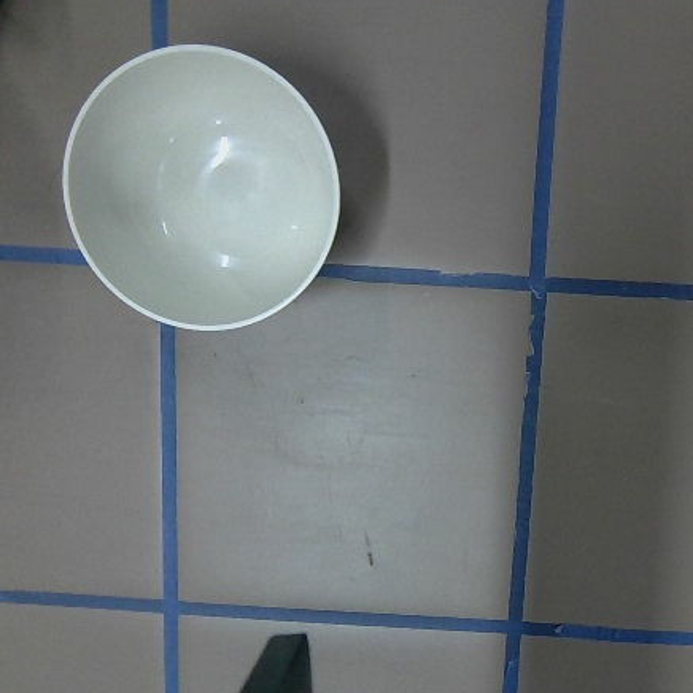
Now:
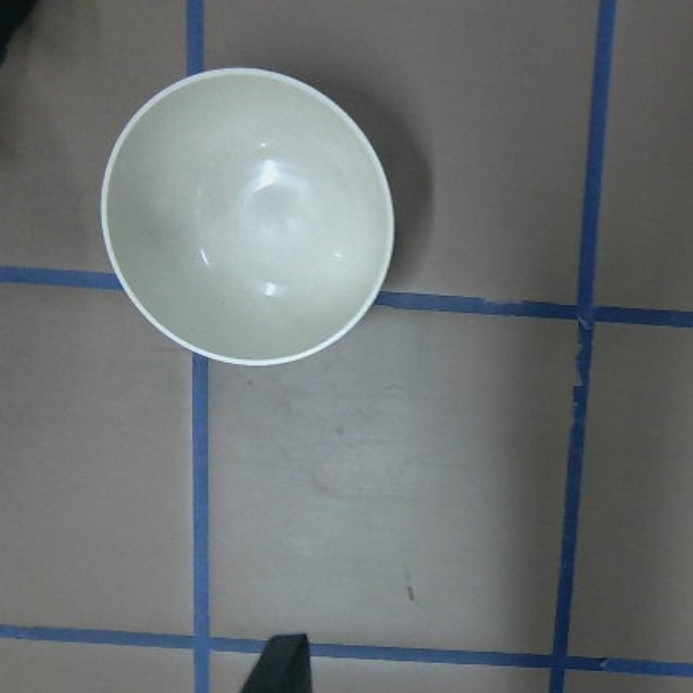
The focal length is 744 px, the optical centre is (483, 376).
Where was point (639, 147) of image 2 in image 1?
[584, 121]
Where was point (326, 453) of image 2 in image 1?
[288, 422]
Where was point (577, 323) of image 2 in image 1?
[530, 294]
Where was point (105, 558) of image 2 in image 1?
[79, 524]
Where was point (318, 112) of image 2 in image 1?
[270, 88]
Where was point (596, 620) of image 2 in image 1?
[553, 587]
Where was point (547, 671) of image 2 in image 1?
[503, 636]
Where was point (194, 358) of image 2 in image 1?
[161, 330]
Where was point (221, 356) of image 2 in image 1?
[179, 323]
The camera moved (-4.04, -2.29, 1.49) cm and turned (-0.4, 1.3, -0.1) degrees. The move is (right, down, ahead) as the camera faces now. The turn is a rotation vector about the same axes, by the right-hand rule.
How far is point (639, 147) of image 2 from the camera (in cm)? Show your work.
Same point in image 1: (584, 121)
Lens distortion: small
Corrected for the turn = (584, 121) rotated by (0.4, -1.3, 0.1) degrees = (568, 116)
Disparity in x = 568 - 639 = -71 px
Pixels from centre = 568 - 483 = 85 px
Depth = (focal length * move right - pixels from centre * move ahead) / disparity = (744 * (-4.04) - 85 * 1.49) / (-71) = (-3005.76 - 126.65) / (-71) = -3132.41 / (-71) = 44.1 cm
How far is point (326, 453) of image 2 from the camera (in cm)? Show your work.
Same point in image 1: (288, 422)
Lens distortion: small
Corrected for the turn = (288, 422) rotated by (0.4, -1.3, 0.1) degrees = (270, 417)
Disparity in x = 270 - 326 = -56 px
Pixels from centre = 270 - 483 = -213 px
Depth = (focal length * move right - pixels from centre * move ahead) / disparity = (744 * (-4.04) - (-213) * 1.49) / (-56) = (-3005.76 - (-317.37)) / (-56) = -2688.39 / (-56) = 48.0 cm
